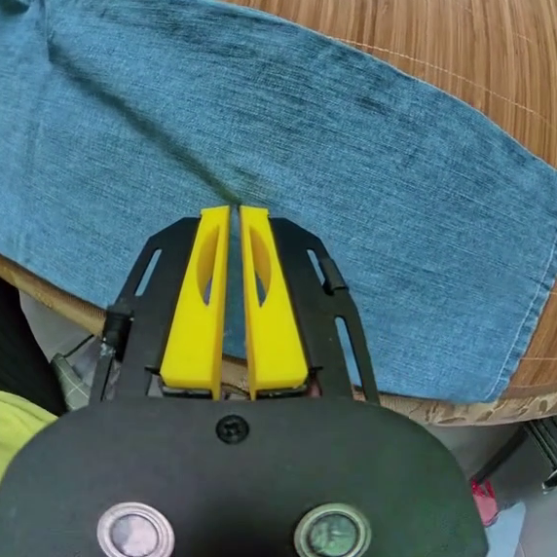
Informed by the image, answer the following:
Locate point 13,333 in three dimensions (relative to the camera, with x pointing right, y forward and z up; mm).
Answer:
(-424, 314, -119)

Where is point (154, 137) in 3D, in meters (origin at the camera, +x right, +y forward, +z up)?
(-0.085, 0.159, 0.096)

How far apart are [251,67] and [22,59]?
242mm

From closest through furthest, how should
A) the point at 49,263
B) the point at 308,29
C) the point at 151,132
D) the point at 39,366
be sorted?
the point at 308,29 < the point at 151,132 < the point at 49,263 < the point at 39,366

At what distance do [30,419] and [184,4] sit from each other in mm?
515

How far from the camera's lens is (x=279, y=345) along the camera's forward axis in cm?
7.4

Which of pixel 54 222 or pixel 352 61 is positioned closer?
pixel 352 61

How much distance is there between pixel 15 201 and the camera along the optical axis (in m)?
0.18

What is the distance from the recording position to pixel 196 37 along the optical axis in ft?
0.43

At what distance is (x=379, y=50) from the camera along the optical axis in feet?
0.45

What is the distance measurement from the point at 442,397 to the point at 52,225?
375 mm

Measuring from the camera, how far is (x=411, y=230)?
0.18 m

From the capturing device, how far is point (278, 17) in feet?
0.43

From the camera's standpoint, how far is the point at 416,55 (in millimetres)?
137

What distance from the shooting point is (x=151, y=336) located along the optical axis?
69mm

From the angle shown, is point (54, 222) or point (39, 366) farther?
point (39, 366)

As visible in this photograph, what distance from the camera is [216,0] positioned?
119mm

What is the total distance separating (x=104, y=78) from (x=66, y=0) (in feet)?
0.33

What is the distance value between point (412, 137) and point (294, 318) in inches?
5.94

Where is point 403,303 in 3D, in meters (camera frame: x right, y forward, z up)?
(0.093, 0.198, -0.021)

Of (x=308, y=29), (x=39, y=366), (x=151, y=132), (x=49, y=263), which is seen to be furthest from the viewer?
(x=39, y=366)

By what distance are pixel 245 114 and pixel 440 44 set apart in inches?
6.13

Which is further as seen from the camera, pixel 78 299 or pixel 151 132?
pixel 78 299
